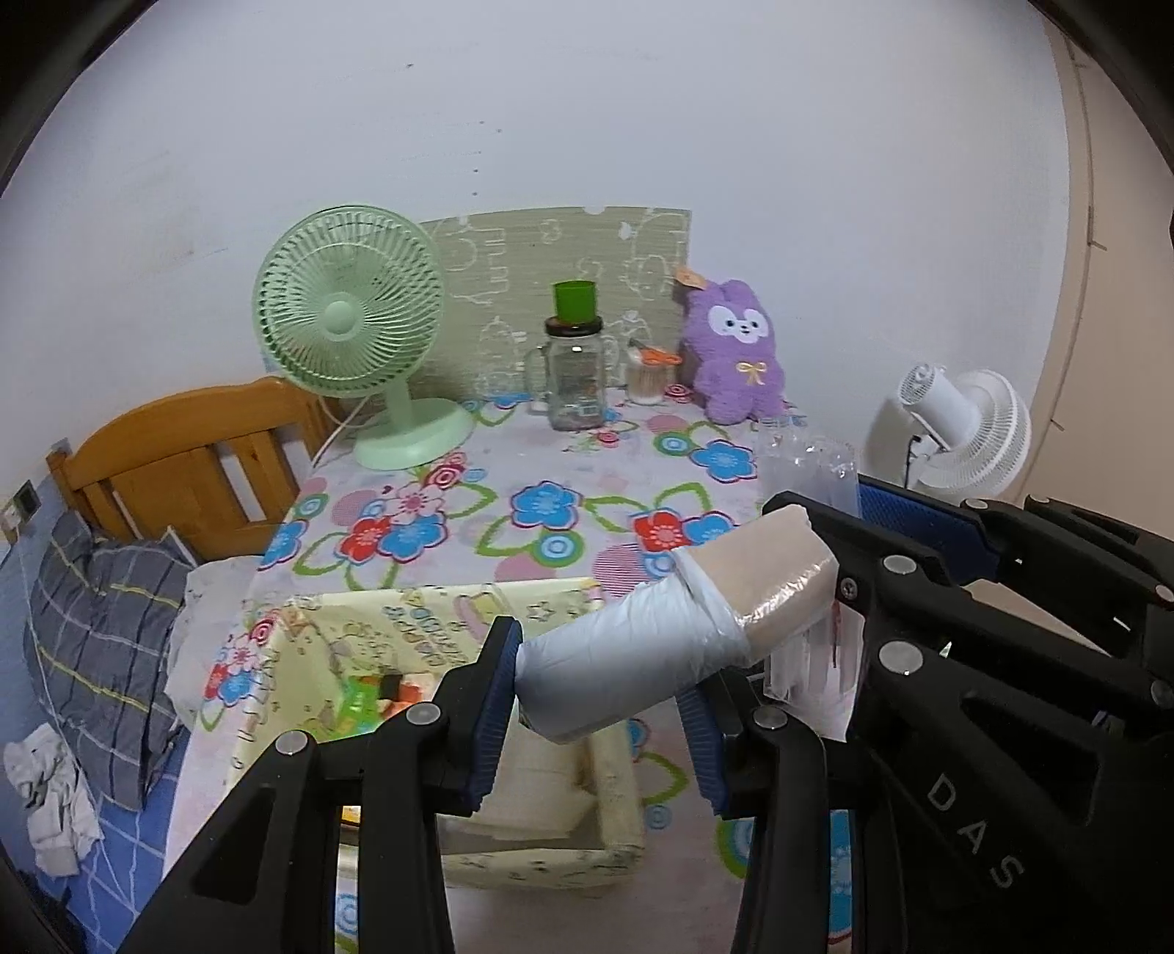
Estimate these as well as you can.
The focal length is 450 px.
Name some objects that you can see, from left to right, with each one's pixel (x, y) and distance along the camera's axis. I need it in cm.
green desk fan: [348, 301], 35.4 cm
glass jar: [566, 379], 53.8 cm
purple plush toy: [739, 376], 56.4 cm

